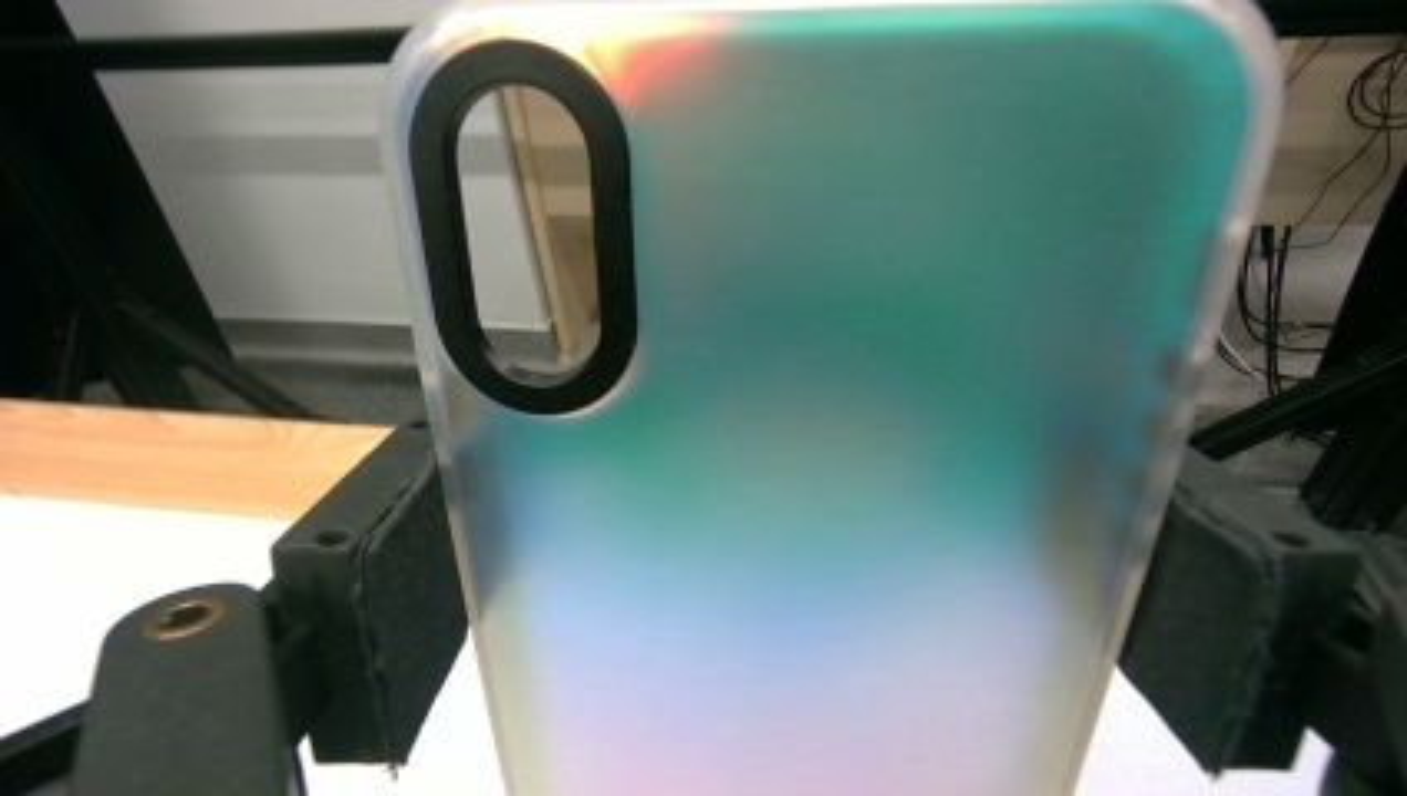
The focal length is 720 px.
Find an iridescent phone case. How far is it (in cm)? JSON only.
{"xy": [808, 509], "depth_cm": 7.1}
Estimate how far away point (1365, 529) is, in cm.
107.8
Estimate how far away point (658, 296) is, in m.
0.062
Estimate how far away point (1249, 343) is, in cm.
135.7
